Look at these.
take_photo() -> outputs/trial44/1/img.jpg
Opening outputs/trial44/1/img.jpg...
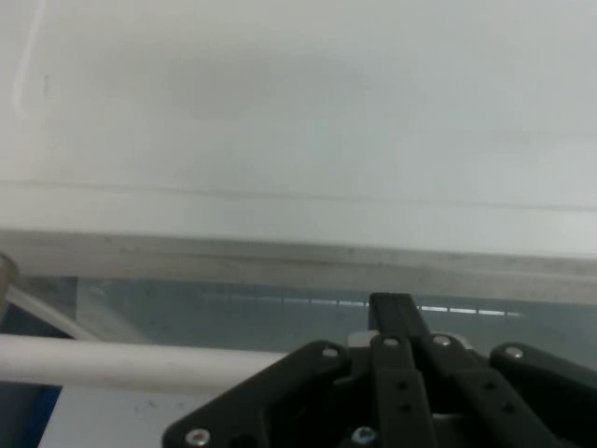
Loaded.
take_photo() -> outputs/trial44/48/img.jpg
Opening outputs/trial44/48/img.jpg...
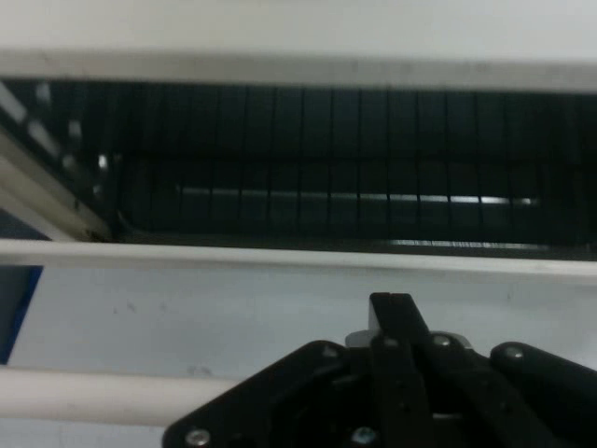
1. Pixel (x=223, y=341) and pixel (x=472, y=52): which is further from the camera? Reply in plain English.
Probably pixel (x=223, y=341).
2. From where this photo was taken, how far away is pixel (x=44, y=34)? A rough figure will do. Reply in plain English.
It's about 7 in away.
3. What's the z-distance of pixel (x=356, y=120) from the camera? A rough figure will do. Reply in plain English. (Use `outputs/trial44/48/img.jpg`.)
17 in from the camera.
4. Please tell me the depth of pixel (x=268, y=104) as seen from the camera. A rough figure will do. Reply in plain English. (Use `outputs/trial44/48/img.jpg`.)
18 in.
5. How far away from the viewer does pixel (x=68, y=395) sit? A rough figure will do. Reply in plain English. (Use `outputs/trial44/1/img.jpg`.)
I'd estimate 20 in.
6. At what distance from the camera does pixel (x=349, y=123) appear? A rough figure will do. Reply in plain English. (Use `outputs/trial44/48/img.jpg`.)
About 17 in from the camera.
